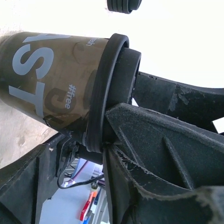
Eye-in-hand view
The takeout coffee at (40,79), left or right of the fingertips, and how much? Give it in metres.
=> 0.024 metres left.
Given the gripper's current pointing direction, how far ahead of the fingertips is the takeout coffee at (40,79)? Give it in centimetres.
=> 2.8 centimetres forward.
